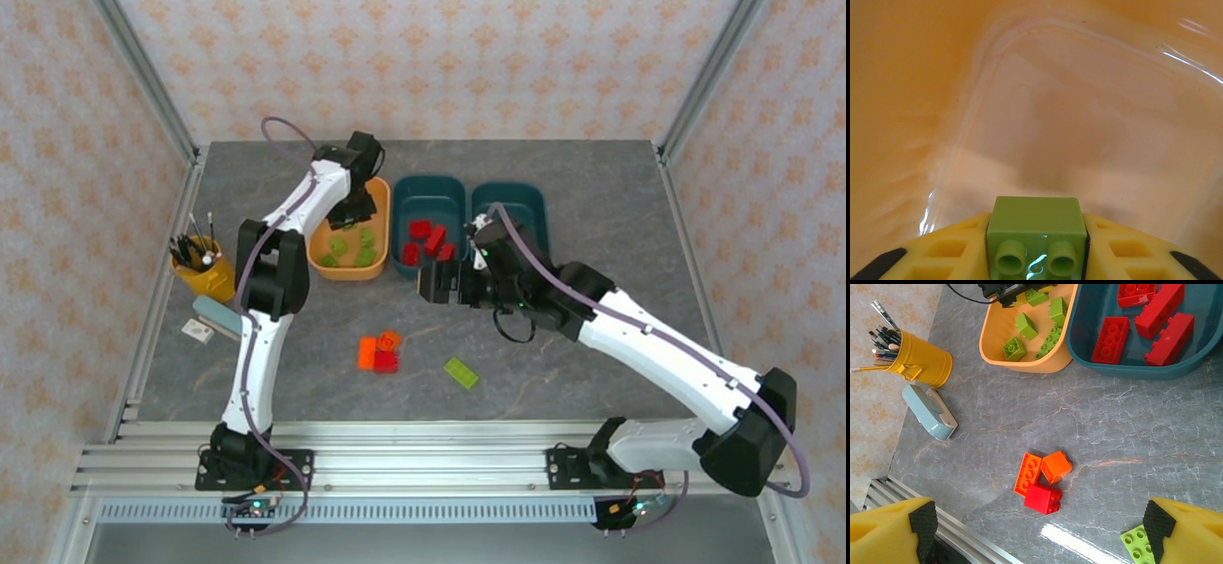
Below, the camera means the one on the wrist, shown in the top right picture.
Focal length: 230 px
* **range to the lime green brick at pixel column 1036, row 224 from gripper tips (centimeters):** 2.1
